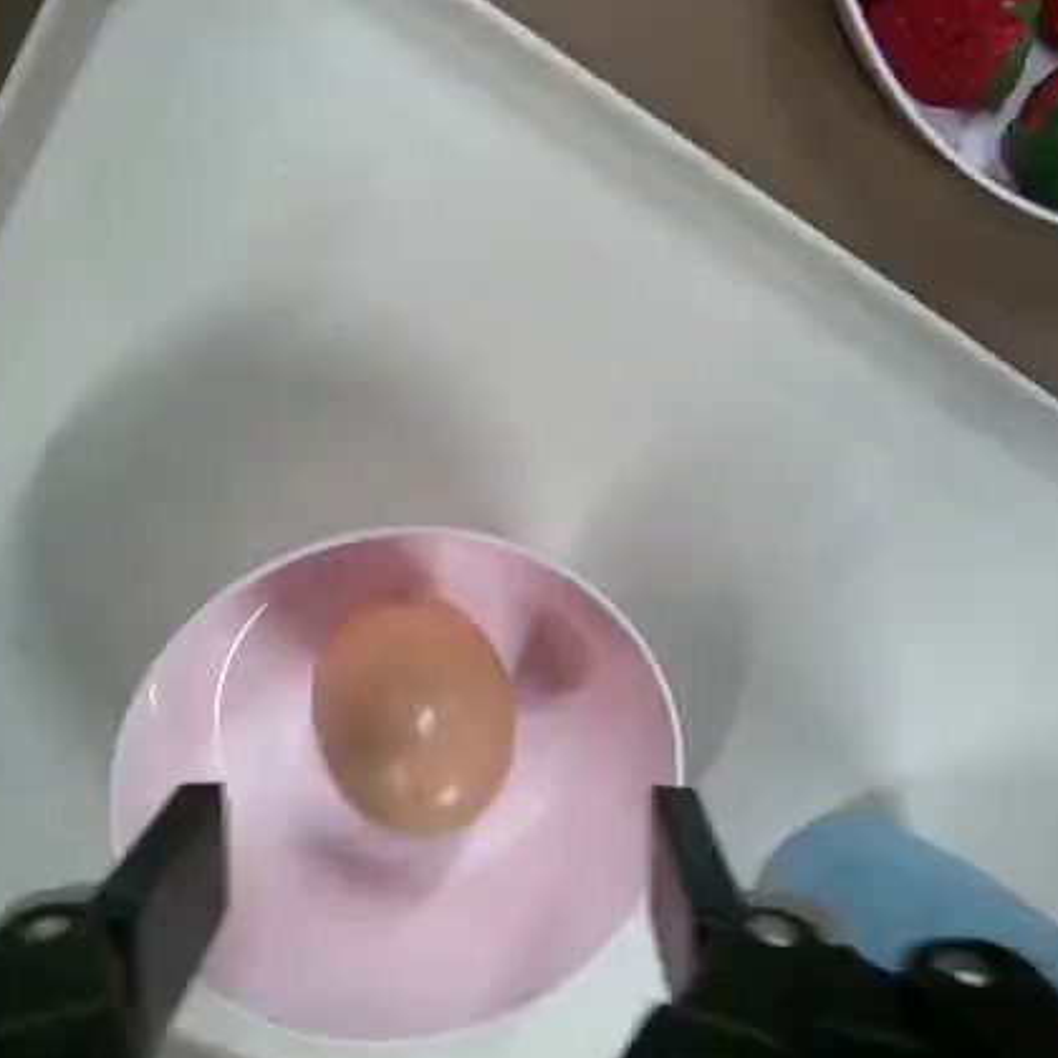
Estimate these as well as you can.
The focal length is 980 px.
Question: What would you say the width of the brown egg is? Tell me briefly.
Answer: 4.4 centimetres or so.

